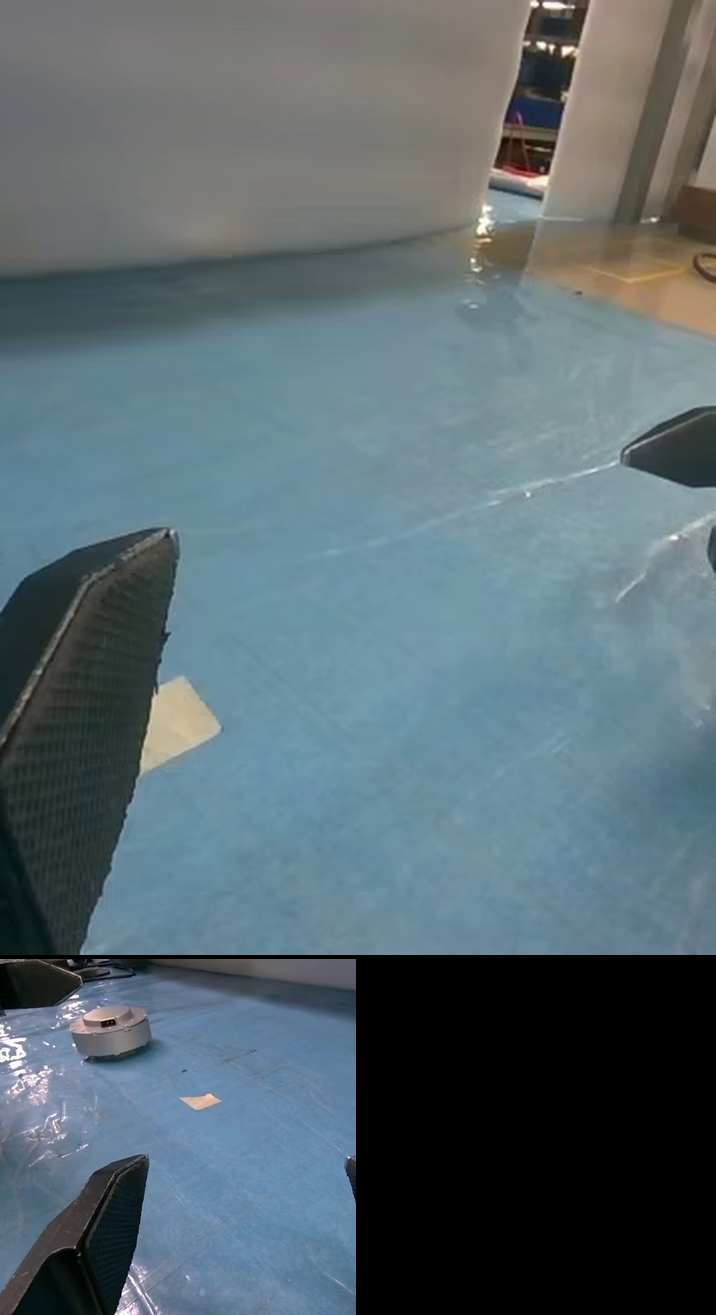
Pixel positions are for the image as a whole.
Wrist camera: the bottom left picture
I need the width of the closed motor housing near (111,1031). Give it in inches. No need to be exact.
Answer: 3 inches
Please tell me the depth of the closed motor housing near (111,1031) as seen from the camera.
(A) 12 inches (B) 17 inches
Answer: (A)
